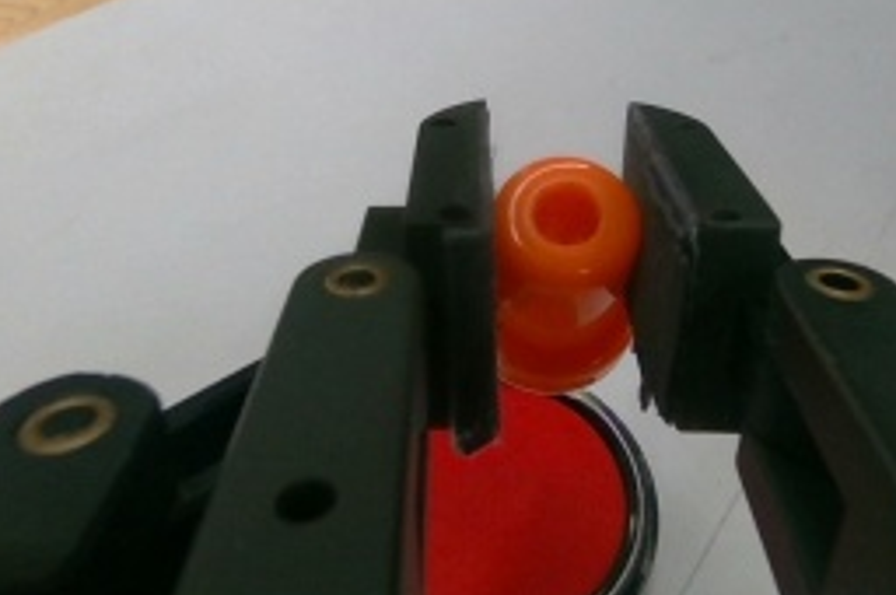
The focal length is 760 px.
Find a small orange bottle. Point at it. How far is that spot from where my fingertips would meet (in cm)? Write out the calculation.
Where the fingertips would meet: at (537, 209), depth ≈ 10.8 cm
Small orange bottle: at (568, 232), depth ≈ 9.8 cm
Ahead = object depth − fingertip depth = 9.8 − 10.8 = -1.0 cm
Right of the fingertips ≈ 0.4 cm
Down from the fingertips ≈ 0.3 cm
Total distance = √(ahead² + right² + down²) = √((-1.0)² + 0.4² + 0.3²) = 1.1 cm
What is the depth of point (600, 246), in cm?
9.5
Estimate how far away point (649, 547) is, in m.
0.155
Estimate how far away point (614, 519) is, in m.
0.158
